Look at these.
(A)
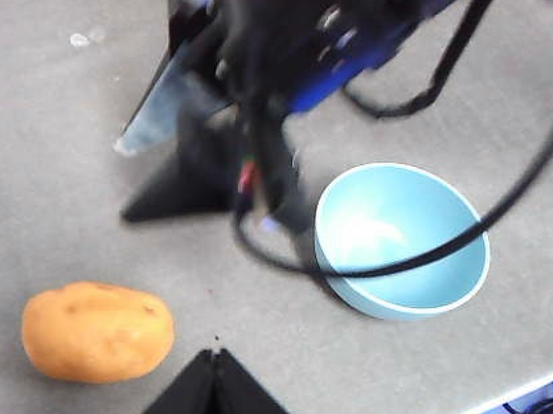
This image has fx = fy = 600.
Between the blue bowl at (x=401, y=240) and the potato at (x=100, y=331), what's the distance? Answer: 244 mm
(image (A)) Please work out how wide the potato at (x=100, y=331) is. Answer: 61 mm
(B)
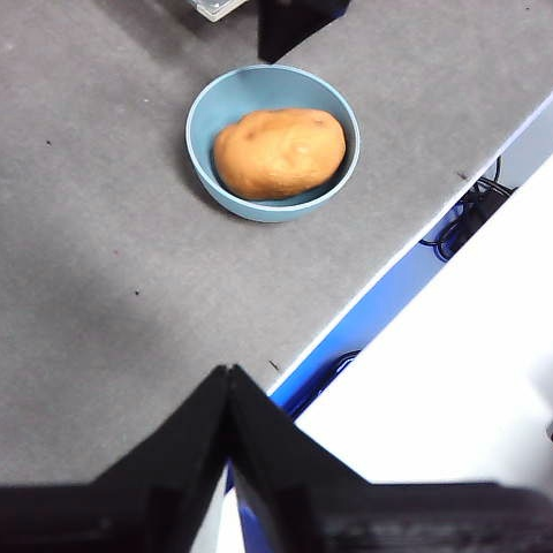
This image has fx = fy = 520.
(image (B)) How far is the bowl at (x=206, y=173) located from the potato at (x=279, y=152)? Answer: 60 mm
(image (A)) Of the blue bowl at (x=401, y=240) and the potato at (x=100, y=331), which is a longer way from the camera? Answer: the blue bowl
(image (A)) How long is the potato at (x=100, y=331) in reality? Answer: 91 mm
